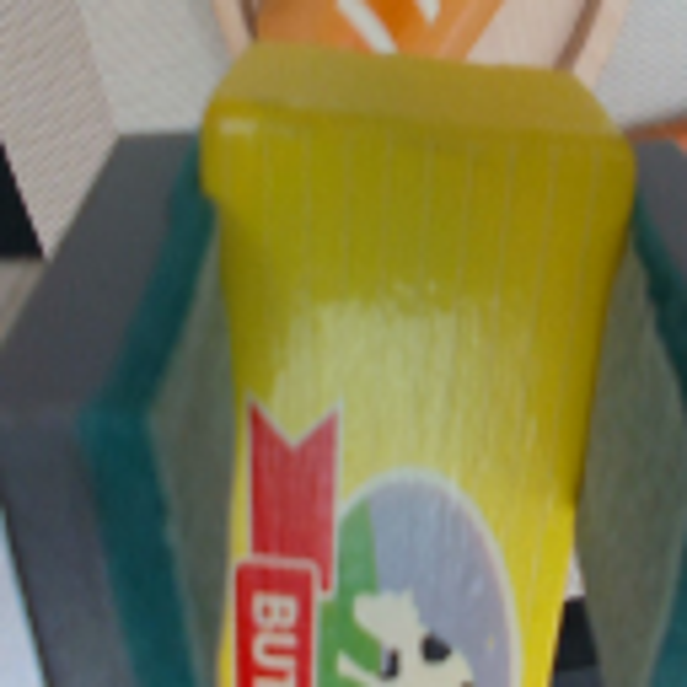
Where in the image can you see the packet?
(405,378)

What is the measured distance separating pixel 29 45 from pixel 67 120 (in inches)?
0.77

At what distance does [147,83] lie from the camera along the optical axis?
211 millimetres

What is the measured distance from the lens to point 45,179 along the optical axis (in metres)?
0.221

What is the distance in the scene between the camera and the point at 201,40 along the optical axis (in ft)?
0.680

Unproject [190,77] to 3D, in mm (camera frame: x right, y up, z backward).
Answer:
(-49, 65, -210)

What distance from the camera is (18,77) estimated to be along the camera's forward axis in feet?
0.686

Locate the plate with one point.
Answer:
(534, 34)

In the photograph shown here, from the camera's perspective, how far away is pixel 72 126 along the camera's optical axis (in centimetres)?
21.4

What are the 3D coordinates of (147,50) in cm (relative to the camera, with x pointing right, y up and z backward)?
(-6.1, 7.1, -20.8)

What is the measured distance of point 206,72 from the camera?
0.210 meters

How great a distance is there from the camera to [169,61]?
20.9 centimetres

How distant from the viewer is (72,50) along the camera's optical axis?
207mm
